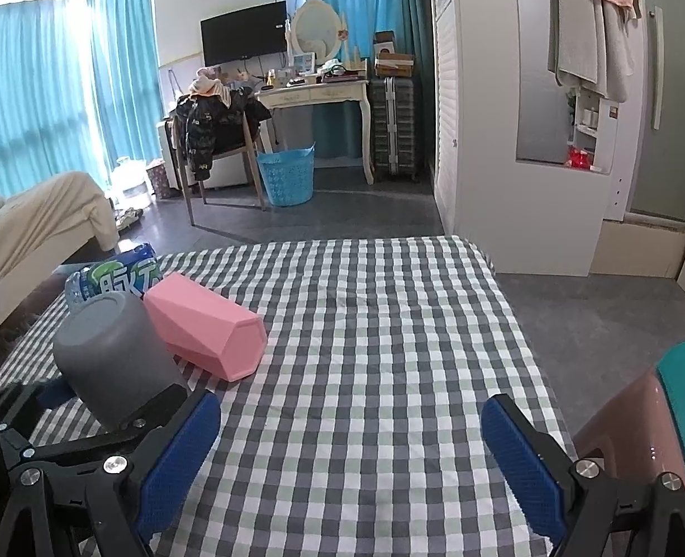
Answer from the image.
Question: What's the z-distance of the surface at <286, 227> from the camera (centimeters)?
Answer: About 179.7 centimeters from the camera.

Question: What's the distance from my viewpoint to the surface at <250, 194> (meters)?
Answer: Around 2.309 meters.

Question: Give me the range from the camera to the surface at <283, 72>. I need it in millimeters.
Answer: The surface at <283, 72> sits about 2186 millimeters away.

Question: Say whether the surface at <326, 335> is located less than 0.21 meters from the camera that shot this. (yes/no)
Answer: No

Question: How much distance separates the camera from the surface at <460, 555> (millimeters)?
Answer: That's 127 millimeters.

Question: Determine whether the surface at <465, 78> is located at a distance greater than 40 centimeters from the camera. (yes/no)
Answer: Yes

